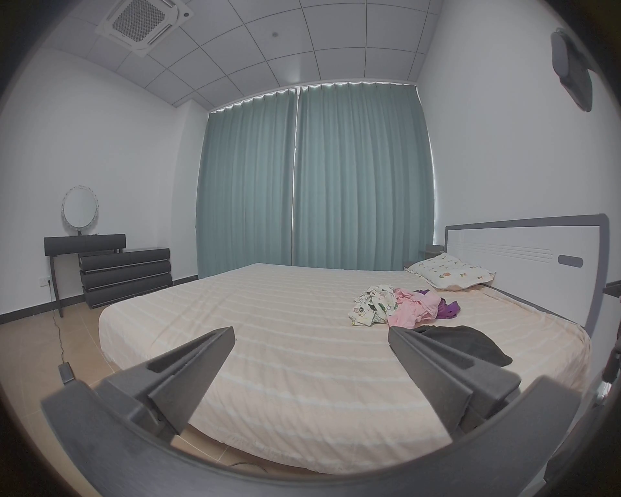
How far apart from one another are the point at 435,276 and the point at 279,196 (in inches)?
72.24

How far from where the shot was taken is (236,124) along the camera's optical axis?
2095mm

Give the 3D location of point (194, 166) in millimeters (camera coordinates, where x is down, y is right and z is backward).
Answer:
(-1311, -1819, -2173)

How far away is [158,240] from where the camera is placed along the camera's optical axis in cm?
177.5

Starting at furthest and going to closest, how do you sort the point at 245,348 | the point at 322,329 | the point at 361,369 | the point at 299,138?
the point at 299,138
the point at 322,329
the point at 245,348
the point at 361,369

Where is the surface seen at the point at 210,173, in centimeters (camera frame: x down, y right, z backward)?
(-117.7, -155.0, -224.2)

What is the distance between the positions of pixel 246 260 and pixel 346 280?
4.951 feet

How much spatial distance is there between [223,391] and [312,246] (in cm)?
180.2

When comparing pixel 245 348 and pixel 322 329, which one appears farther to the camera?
pixel 322 329

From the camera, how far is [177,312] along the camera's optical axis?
540mm

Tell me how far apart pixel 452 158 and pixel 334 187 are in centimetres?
131.3

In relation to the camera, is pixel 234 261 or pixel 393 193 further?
pixel 234 261

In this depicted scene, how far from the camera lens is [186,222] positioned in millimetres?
2144

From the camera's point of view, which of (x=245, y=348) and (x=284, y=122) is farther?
(x=284, y=122)

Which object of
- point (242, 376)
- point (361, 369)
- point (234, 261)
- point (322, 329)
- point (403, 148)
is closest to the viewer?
point (242, 376)

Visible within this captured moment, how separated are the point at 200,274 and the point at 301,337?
2579mm

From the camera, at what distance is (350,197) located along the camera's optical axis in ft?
6.16

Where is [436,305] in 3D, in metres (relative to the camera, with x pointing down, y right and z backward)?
(0.216, 0.481, -0.524)

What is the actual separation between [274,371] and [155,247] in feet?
7.99

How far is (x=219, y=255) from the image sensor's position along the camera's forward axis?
7.524 feet

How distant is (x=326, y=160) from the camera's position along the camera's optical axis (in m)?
1.89

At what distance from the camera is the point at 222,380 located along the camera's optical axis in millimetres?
284

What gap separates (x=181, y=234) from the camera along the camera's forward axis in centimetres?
208.6
